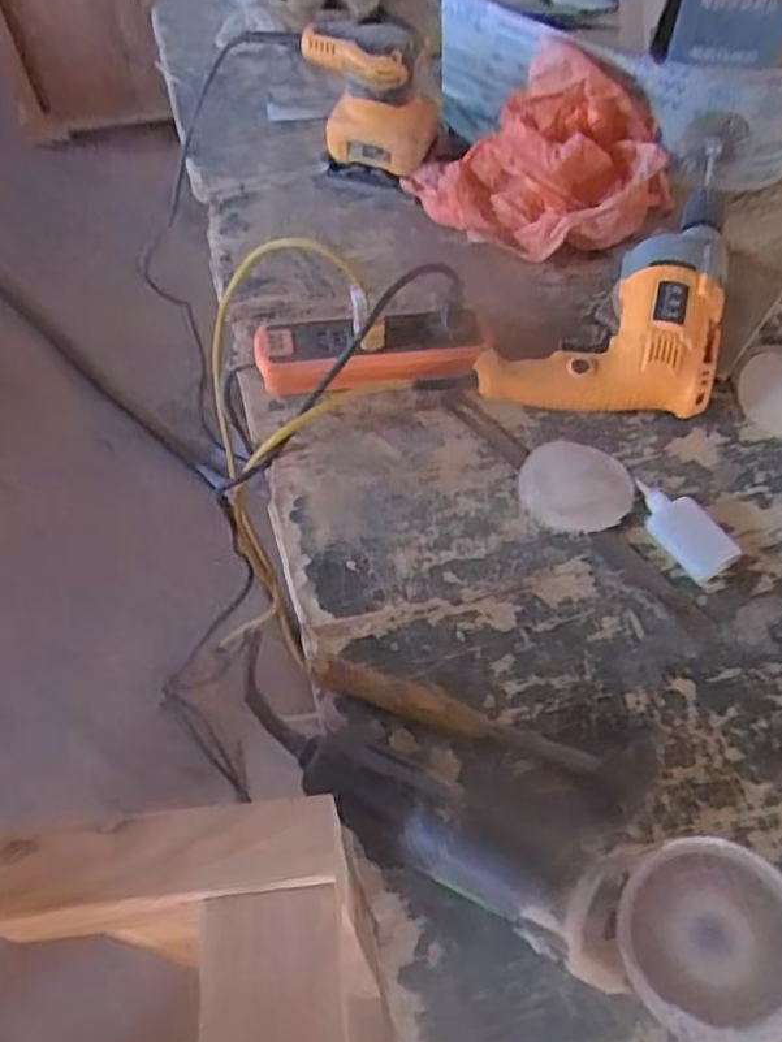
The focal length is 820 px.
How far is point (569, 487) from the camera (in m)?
0.670
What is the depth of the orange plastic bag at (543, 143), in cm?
81.3
